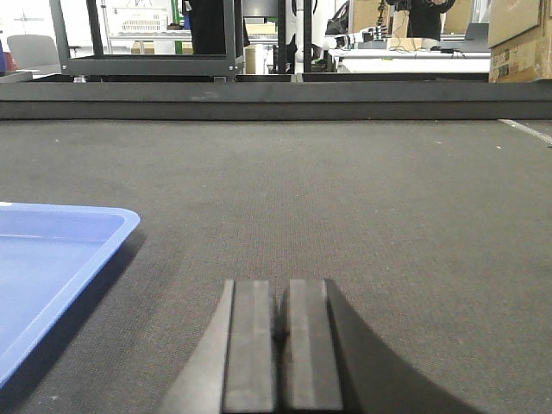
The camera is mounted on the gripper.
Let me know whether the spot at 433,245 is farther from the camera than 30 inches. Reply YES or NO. NO.
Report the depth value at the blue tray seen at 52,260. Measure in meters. Approx. 0.408 meters.
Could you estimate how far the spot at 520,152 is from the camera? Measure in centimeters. Approx. 70.8 centimeters.
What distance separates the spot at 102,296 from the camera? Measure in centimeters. Approx. 35.8 centimeters.
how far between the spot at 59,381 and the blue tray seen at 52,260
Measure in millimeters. Approx. 158 millimeters.
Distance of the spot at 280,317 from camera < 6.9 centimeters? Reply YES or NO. NO.
